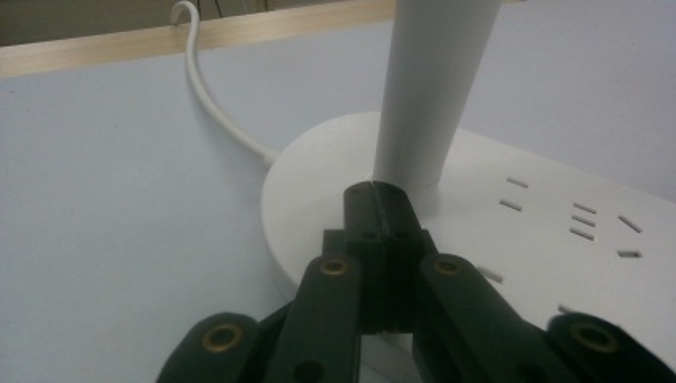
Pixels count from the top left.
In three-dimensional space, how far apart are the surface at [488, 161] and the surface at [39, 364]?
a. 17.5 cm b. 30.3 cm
a.
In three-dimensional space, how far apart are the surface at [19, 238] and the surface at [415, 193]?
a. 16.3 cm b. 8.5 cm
a.
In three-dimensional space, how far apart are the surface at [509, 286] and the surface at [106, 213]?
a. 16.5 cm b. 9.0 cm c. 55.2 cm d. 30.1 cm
a.
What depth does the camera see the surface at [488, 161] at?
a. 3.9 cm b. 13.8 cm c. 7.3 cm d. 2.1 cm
b.
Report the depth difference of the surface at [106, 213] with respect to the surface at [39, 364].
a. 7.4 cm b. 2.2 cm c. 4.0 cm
c.
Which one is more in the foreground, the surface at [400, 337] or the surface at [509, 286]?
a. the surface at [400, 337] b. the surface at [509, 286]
a.
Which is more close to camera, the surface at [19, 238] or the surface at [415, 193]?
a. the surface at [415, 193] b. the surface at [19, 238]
a.
